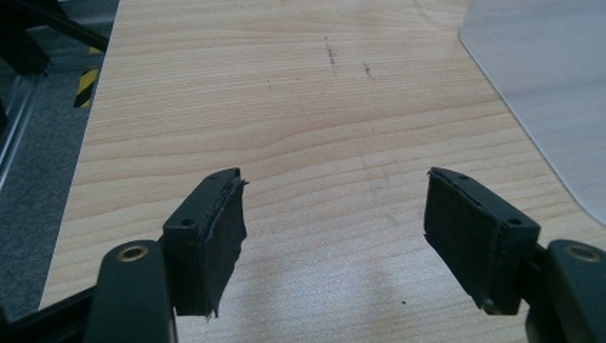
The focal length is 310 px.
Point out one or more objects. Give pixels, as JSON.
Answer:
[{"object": "clear box", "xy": [550, 86]}]

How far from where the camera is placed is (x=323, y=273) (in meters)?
0.140

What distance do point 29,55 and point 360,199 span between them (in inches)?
61.67

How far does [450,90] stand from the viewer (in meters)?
0.204

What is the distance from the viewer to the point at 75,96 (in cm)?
117.9

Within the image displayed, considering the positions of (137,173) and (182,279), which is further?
(137,173)

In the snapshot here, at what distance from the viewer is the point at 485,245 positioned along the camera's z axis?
0.076 meters

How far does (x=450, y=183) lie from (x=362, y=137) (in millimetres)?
96

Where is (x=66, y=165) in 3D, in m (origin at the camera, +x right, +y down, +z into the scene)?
(-0.776, -0.022, 1.009)

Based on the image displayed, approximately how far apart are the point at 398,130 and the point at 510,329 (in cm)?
11.1

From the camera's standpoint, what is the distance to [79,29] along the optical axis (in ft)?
3.430

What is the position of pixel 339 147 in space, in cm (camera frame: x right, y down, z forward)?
(2.1, -1.4, 17.8)

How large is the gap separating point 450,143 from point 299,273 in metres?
0.115

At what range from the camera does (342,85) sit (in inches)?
8.14

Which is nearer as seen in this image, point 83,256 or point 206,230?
point 206,230

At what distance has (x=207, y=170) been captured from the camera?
0.169 m

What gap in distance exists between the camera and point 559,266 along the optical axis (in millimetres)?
62

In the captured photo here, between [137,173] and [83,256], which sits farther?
[137,173]
